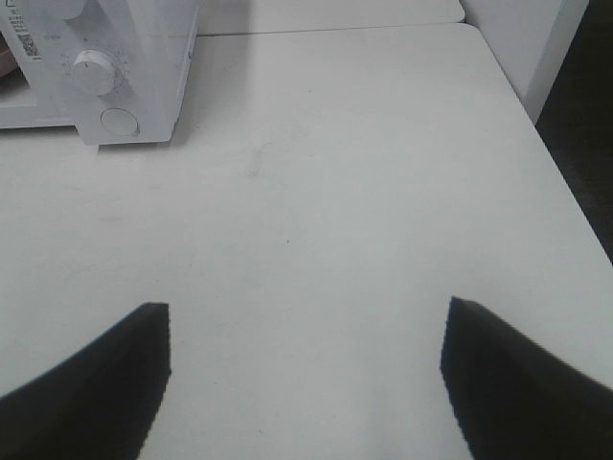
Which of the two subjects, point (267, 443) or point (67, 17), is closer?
point (267, 443)

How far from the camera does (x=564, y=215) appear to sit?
461mm

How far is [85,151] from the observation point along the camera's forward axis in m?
0.535

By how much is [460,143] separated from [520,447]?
18.93 inches

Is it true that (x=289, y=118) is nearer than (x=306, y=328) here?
No

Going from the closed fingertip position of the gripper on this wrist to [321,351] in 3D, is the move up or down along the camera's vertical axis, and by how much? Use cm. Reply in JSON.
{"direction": "down", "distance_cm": 7.8}

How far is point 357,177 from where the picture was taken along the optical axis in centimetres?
49.8

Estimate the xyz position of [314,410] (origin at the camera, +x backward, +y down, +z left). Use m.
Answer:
(-0.345, 0.143, -0.006)

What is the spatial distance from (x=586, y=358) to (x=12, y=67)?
63.0cm

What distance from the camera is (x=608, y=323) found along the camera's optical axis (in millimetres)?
384

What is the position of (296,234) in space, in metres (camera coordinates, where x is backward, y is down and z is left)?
(-0.451, 0.022, 0.010)

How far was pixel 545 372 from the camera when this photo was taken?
0.274 ft

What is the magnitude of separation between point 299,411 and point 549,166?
0.361 meters

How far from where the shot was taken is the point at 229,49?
669mm

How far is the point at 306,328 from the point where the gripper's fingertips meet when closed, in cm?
27.4

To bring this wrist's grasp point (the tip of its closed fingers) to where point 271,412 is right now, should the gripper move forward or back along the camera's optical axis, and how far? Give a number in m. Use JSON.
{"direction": "forward", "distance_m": 0.225}

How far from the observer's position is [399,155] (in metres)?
0.520

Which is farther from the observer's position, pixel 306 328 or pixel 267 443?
pixel 306 328

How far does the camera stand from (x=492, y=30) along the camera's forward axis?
0.654 metres

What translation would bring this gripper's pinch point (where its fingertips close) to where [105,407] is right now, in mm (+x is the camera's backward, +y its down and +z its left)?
(36, 3, 35)

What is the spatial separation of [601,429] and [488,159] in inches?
18.96

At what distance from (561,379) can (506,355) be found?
0.034ft

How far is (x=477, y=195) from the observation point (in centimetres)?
47.9

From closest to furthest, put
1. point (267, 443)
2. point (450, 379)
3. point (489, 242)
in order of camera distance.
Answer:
point (450, 379) < point (267, 443) < point (489, 242)

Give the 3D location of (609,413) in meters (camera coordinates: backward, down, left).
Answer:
(-0.071, 0.030, -0.045)

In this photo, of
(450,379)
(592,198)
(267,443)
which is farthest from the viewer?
(592,198)

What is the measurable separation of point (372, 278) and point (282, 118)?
241mm
